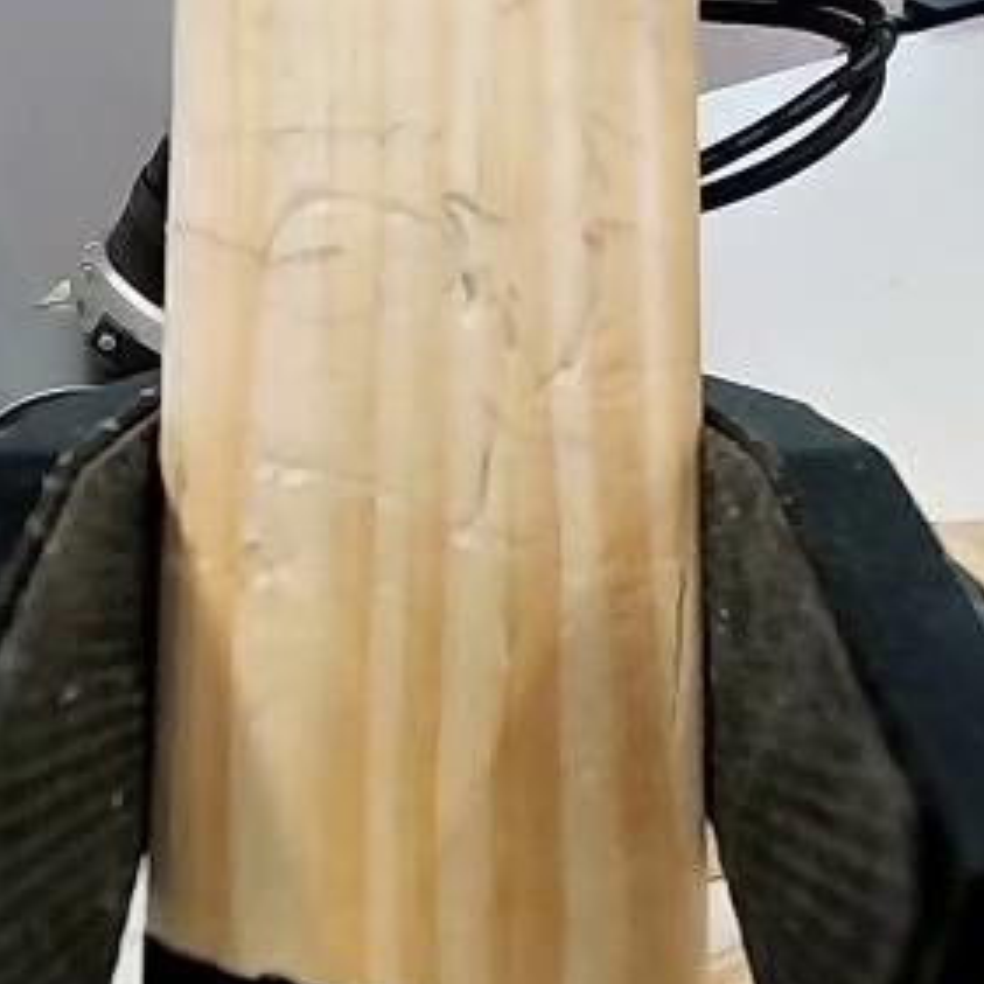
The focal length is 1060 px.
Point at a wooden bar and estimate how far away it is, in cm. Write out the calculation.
Location: (428, 800)
Endpoints: (173, 264), (695, 264)
Size in pixels = 695 - 173 = 522 px
Real size ~ 4.1 cm
Depth = focal length * real size / size in pixels = 1060 * 4.1 / 522 = 8.3 cm
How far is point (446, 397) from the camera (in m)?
0.079
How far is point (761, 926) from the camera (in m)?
0.068
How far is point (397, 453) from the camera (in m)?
0.079
